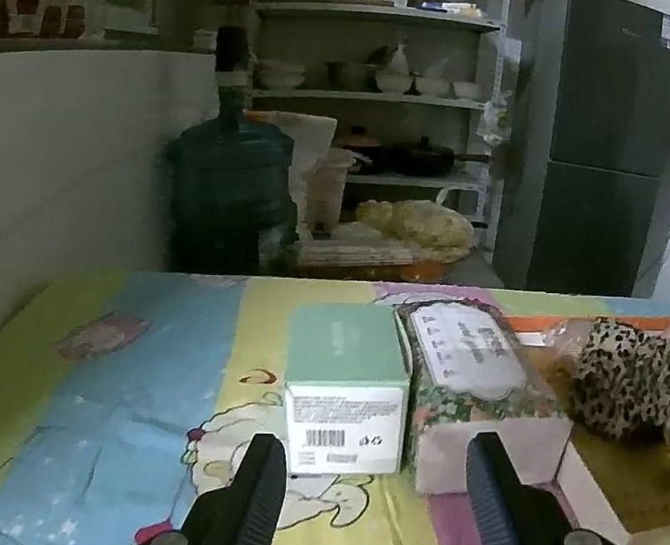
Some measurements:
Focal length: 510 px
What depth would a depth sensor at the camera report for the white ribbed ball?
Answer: The camera can't see the white ribbed ball from here.
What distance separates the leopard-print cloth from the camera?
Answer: 0.299 m
